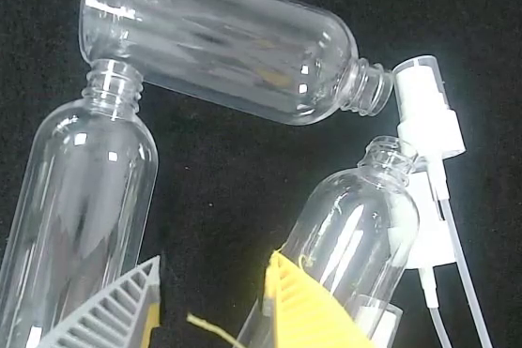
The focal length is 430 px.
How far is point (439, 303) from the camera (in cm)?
18.2
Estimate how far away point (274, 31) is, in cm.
14.1
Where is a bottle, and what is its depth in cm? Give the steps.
Location: (88, 181)
Opposite edges: (15, 216), (139, 248)
Span in pixels = sqrt((139 - 15)**2 + (248 - 216)**2) = 128 px
Actual span ~ 4.3 cm
Depth = focal length * actual span / span in pixels = 430 * 4.3 / 128 = 14.4 cm
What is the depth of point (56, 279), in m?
0.132
